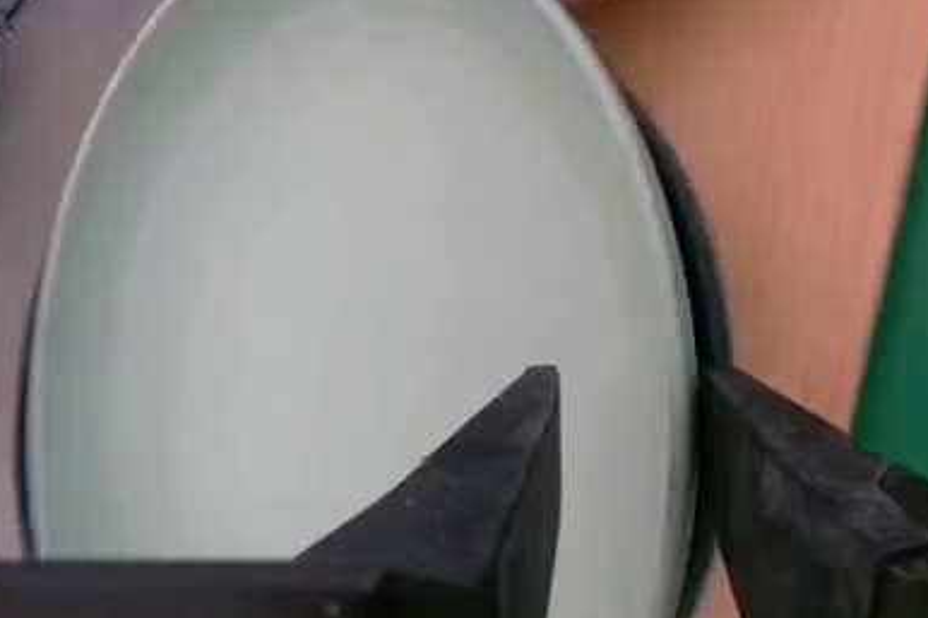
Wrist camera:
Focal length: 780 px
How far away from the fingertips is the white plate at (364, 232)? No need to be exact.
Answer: Around 0.10 m to the white plate at (364, 232).
